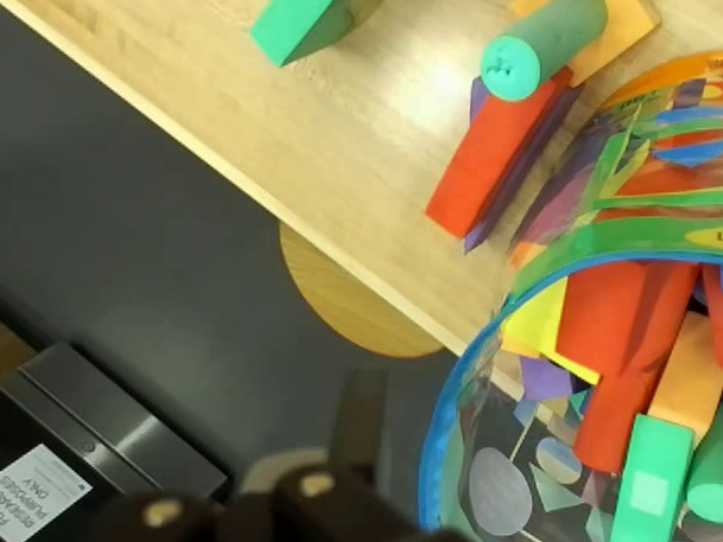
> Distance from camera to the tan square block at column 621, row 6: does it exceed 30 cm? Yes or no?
yes
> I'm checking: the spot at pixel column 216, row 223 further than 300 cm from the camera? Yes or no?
no
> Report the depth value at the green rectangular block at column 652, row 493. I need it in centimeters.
around 54.2 cm
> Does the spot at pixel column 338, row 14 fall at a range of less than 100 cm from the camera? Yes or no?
yes
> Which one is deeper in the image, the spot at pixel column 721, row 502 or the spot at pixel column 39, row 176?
the spot at pixel column 39, row 176
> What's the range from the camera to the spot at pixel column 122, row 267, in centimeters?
around 264.1 cm
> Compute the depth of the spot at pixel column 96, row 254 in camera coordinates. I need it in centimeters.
around 267.8 cm
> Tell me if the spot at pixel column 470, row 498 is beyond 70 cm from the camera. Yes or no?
no
